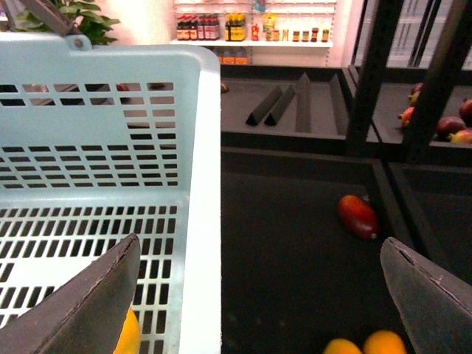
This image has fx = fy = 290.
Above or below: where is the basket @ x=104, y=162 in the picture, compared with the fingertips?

Above.

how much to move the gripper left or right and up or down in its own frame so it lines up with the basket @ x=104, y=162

Left by 15.8 cm, then down by 7.8 cm.

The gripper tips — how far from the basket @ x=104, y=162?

28.1 cm.

